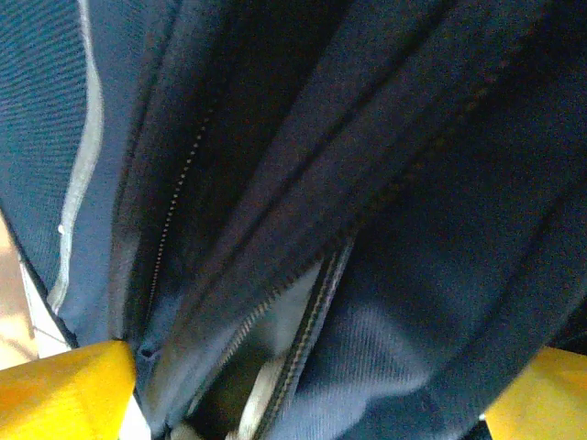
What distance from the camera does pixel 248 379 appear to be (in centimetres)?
9.3

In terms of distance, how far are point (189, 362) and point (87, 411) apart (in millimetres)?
23

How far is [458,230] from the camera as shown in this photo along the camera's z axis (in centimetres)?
7.6

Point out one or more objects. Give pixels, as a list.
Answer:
- zip (313, 318)

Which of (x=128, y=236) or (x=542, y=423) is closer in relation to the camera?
(x=542, y=423)

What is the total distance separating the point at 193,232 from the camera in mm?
92

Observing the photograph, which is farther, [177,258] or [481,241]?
[177,258]

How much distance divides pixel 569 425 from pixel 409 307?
0.108 feet

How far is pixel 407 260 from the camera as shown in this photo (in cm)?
8.0

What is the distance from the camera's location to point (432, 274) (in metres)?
0.08

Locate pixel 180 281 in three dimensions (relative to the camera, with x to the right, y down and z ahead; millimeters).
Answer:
(-30, 16, 97)

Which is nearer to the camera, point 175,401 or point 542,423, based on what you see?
point 542,423

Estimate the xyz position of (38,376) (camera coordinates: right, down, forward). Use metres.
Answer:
(-0.051, 0.030, 0.072)

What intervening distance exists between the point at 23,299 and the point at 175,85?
0.65 m

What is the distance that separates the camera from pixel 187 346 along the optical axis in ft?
0.29

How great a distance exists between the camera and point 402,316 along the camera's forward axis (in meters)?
0.08

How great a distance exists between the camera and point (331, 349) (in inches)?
3.33
